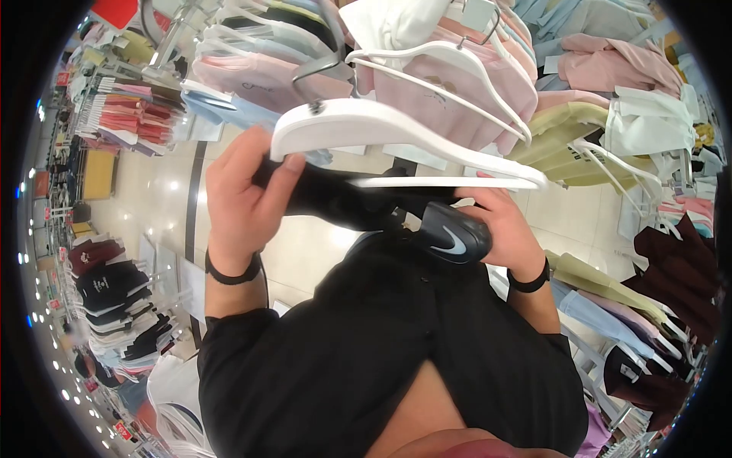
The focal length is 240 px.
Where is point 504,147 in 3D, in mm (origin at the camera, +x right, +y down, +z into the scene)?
(364, -221, 565)

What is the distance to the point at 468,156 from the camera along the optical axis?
14.2 centimetres

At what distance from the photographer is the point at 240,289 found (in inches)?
10.22

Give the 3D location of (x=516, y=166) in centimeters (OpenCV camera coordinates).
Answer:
(11.6, -4.8, 16.2)

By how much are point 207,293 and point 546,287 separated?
525 millimetres

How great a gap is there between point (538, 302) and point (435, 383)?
24.6 centimetres

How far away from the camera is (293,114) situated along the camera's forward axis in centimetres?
11.2

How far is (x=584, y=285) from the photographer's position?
0.416 meters

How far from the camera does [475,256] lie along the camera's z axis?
0.884 feet

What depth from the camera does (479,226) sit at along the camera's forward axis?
26.8 centimetres

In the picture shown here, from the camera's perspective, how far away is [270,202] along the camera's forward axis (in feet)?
0.568

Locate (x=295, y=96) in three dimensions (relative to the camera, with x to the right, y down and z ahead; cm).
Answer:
(-21.6, -34.8, 54.0)

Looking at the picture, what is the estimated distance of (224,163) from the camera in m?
0.151

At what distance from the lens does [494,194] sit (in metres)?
0.283
